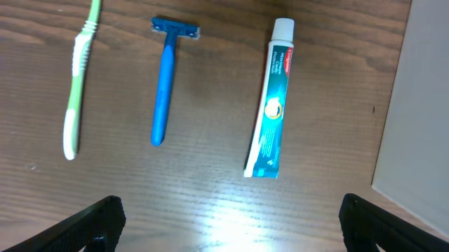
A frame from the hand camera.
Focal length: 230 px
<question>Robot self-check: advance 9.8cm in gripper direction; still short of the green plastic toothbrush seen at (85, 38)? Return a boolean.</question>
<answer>True</answer>
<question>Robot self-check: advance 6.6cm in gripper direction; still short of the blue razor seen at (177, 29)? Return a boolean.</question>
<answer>True</answer>
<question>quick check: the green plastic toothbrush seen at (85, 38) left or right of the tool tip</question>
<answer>Left for the green plastic toothbrush seen at (85, 38).</answer>
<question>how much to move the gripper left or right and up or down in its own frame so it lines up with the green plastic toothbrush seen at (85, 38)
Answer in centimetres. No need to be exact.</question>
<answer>It's 12cm left and 5cm up in the gripper's frame.</answer>
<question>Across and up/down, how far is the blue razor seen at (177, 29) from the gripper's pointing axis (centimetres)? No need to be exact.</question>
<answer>To line the gripper up with the blue razor seen at (177, 29) in its own frame, it should move 4cm left and 6cm up.</answer>
